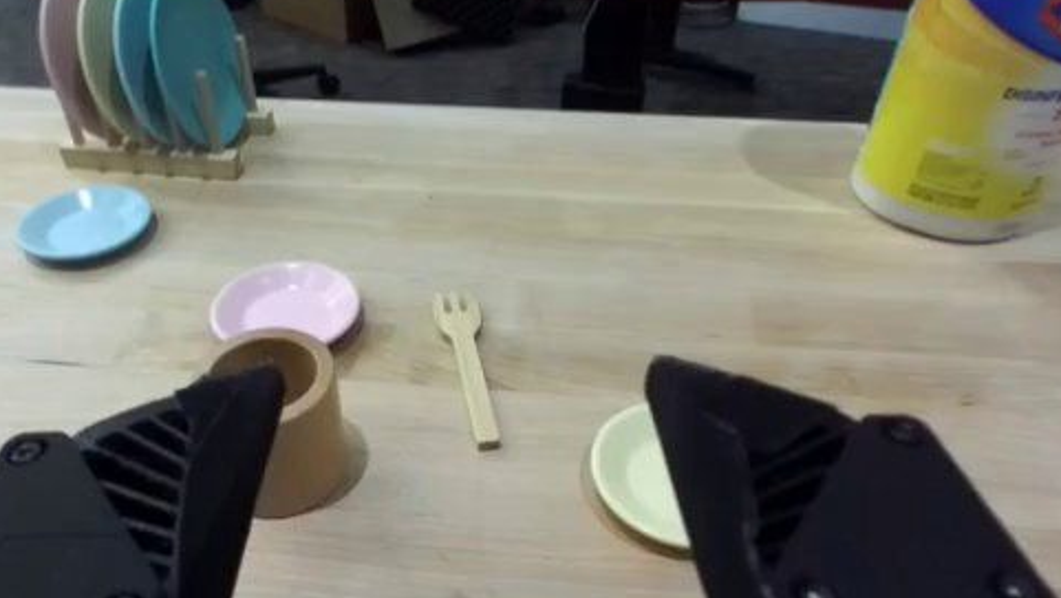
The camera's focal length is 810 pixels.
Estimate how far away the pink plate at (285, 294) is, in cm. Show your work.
Physical size ≈ 7.8 cm
Opposite edges: (215, 298), (358, 304)
Size in pixels = sqrt((358 - 215)^2 + (304 - 298)^2) = 143 px
Distance from the camera = focal length * physical size / size in pixels = 810 * 7.8 / 143 = 44.2 cm
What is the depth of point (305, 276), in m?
0.46
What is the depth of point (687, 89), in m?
2.60
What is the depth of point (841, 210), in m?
0.53
